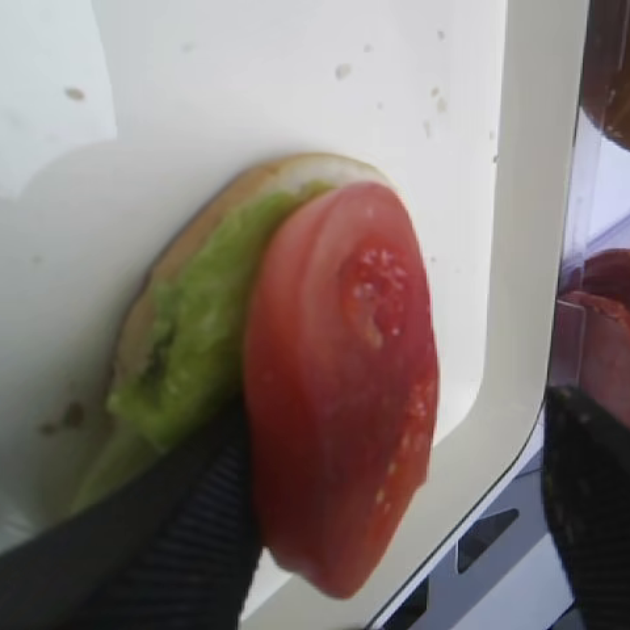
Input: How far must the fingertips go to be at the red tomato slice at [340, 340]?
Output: 25 mm
